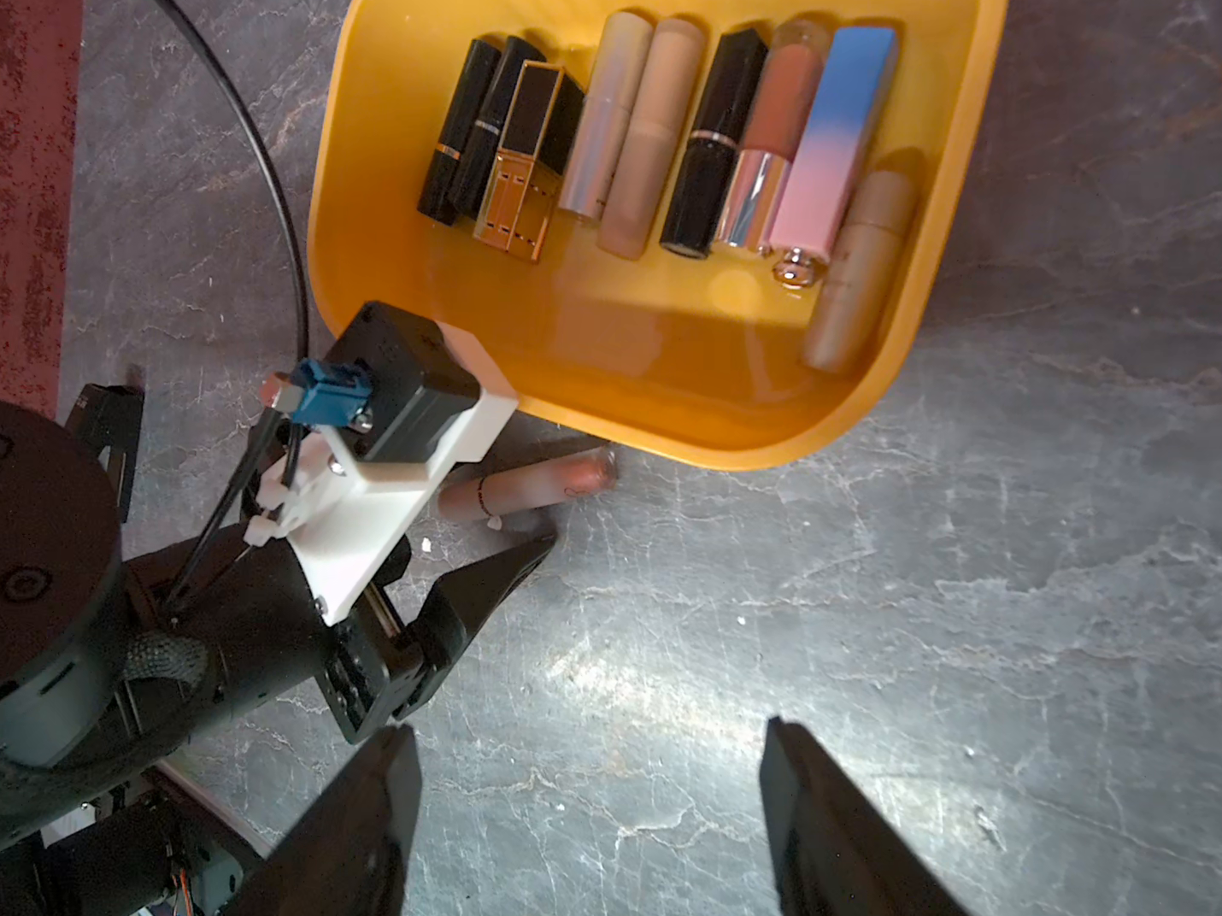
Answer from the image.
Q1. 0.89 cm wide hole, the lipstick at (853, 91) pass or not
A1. no

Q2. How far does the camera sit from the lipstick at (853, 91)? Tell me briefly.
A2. The lipstick at (853, 91) is at a depth of 7.6 in.

